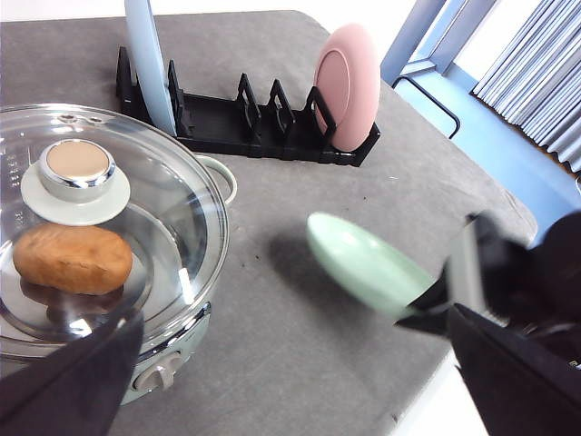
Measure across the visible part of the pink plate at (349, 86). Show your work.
True size: about 19.7 cm
Edge pixels: (347, 24), (347, 152)
Apparent size = 152 - 24 = 128 px
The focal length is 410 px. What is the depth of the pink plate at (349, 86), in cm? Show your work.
Distance from the camera = focal length * true size / apparent size = 410 * 19.7 / 128 = 63.1 cm
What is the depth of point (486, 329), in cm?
10.6
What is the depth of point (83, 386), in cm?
9.0
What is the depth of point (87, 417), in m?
0.090
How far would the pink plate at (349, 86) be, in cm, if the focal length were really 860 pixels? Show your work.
Distance from the camera = focal length * true size / apparent size = 860 * 19.7 / 128 = 132.4 cm
